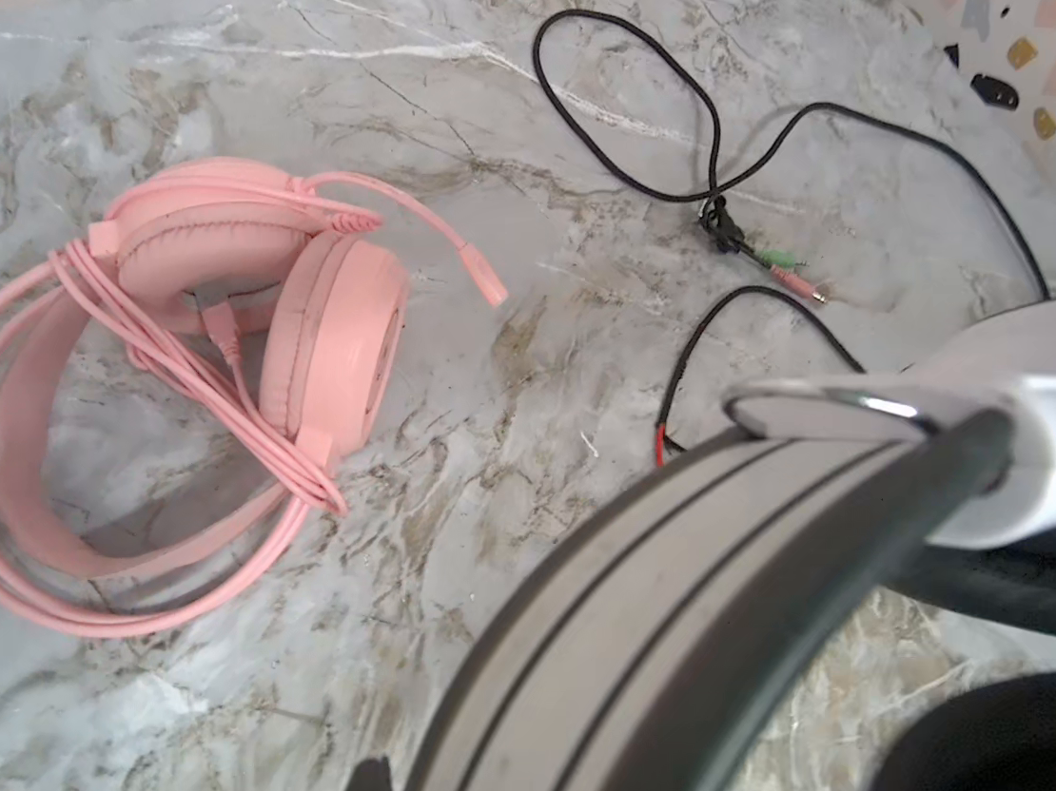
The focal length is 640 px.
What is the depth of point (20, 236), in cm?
35.9
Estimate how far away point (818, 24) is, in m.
0.546
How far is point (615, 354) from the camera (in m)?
0.404
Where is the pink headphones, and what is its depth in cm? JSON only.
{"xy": [230, 226], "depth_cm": 27.8}
